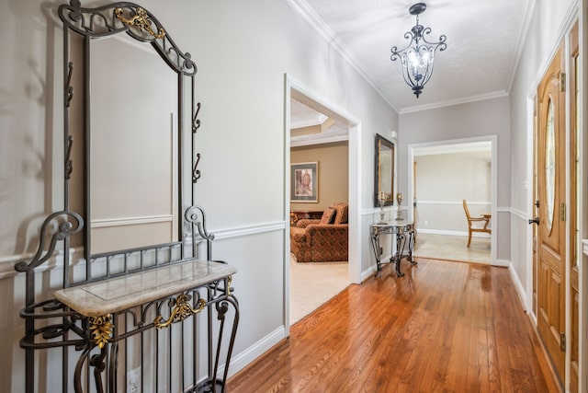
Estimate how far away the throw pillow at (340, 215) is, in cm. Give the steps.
Edge pixels: (341, 202), (340, 224)
True size ~ 39.1 cm
Apparent size = sqrt((341 - 340)**2 + (224 - 202)**2) = 22 px
Focal length ~ 280 px
Distance from the camera = focal length * true size / apparent size = 280 * 39.1 / 22 = 497.6 cm
